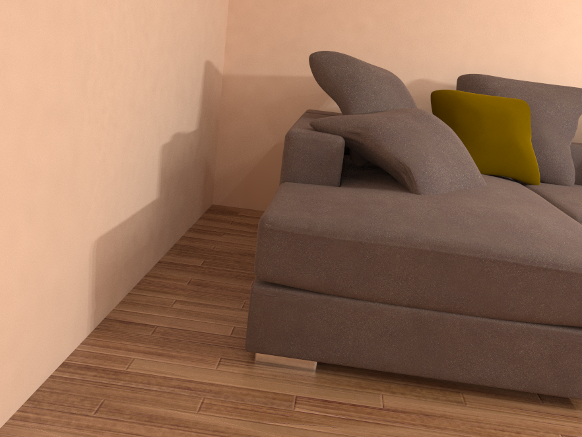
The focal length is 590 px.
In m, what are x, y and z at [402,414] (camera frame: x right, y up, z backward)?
(0.36, -0.63, -1.88)

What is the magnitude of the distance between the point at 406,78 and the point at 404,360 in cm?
228

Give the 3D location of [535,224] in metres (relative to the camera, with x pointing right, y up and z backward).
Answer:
(0.90, -0.02, -2.13)

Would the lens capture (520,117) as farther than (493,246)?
Yes

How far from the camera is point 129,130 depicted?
2.29 meters

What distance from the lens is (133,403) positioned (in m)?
1.79

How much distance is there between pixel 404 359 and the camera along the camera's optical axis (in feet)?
6.57

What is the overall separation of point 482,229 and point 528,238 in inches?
6.1

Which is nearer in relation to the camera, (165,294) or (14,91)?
(14,91)

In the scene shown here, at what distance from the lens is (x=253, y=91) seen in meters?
3.89

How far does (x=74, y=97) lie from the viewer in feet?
5.86

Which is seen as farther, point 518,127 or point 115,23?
point 518,127

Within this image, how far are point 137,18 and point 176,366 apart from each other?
1287 mm

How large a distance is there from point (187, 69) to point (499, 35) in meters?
2.00

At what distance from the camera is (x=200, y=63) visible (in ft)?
10.7

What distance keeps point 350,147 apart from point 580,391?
133 cm

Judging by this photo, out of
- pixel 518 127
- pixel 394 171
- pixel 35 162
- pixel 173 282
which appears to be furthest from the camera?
pixel 518 127

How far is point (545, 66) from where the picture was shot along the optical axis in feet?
12.1

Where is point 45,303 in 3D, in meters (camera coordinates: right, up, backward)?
(-0.74, -0.26, -1.78)

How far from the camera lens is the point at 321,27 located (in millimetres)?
3743

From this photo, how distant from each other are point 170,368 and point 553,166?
7.73 feet

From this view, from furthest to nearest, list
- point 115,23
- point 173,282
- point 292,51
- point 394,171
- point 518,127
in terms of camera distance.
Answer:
point 292,51 → point 518,127 → point 173,282 → point 394,171 → point 115,23

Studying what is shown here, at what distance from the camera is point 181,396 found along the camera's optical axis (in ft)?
6.06
